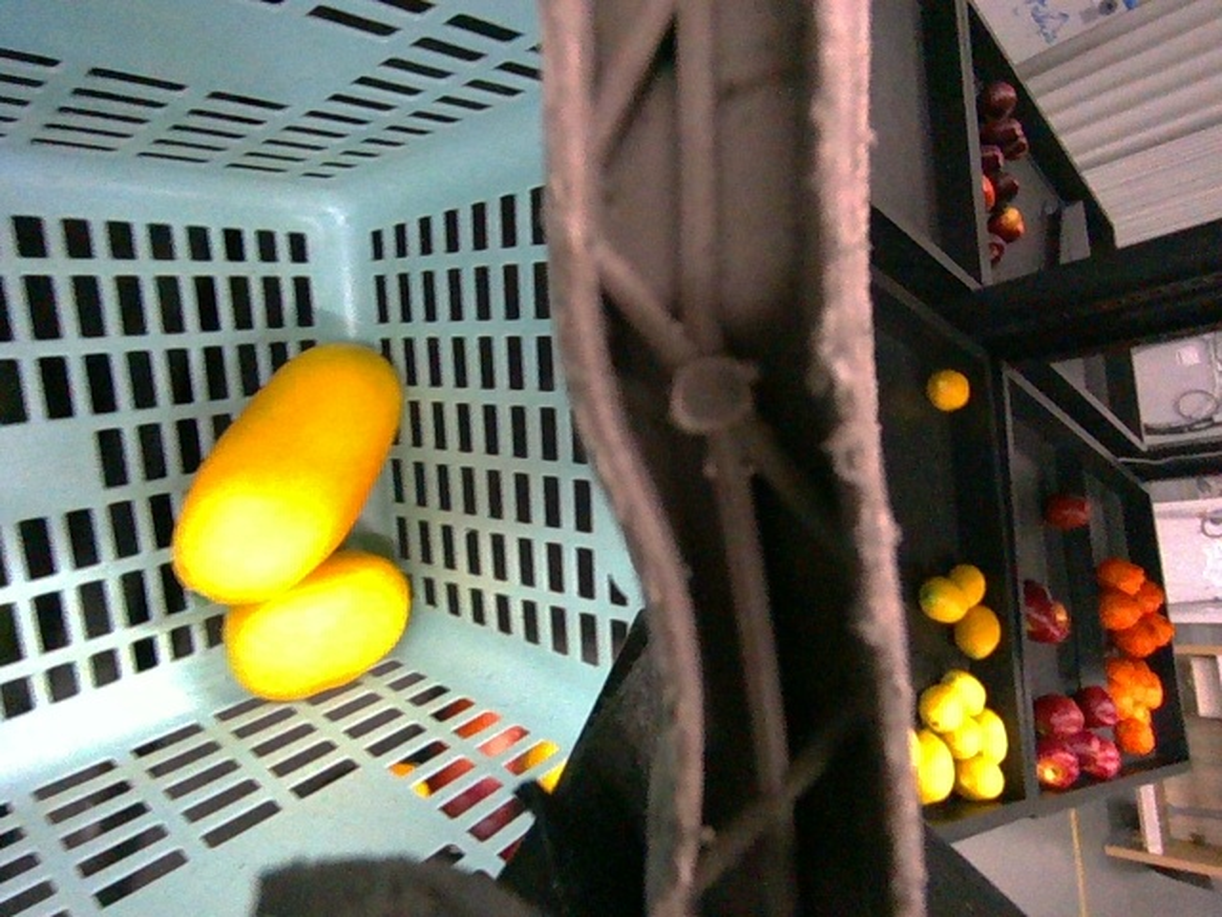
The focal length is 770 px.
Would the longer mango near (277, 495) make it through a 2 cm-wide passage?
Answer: no
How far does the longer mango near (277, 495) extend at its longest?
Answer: 10.7 cm
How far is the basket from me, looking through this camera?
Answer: 29.0 cm
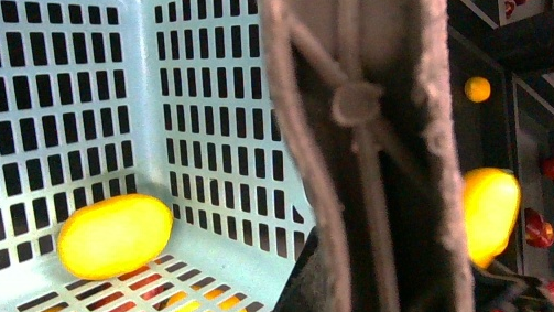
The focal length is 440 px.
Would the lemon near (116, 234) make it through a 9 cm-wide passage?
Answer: yes
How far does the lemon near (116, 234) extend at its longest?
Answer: 7.9 cm
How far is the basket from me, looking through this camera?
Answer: 32.0 cm
